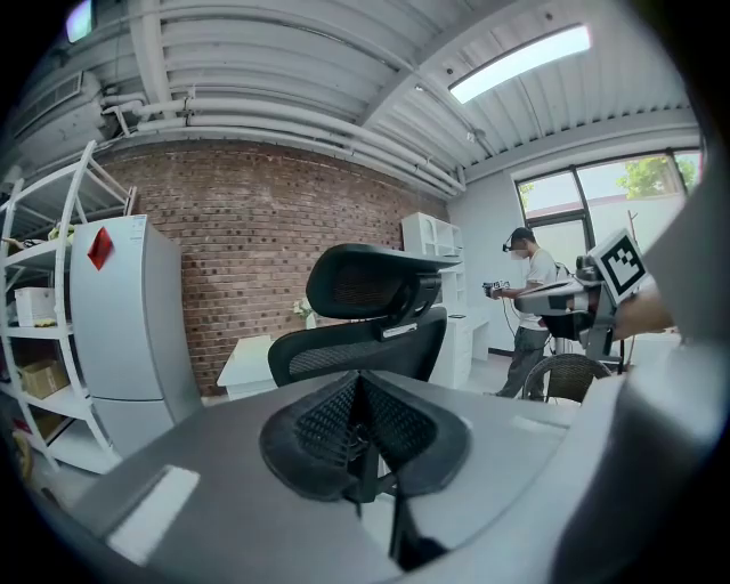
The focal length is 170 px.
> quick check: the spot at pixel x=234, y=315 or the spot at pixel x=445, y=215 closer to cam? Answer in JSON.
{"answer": "spot at pixel x=234, y=315"}
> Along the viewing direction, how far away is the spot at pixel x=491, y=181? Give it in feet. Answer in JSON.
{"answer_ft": 7.0}
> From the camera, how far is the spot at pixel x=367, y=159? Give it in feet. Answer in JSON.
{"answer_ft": 5.5}
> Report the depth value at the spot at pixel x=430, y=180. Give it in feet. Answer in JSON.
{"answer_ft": 6.9}
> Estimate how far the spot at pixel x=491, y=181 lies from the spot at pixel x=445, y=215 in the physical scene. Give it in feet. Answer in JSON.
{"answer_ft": 3.1}
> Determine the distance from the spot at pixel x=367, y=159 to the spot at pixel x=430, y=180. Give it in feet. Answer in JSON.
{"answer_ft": 3.2}
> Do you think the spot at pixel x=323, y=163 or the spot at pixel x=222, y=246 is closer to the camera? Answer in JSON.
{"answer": "spot at pixel x=222, y=246"}
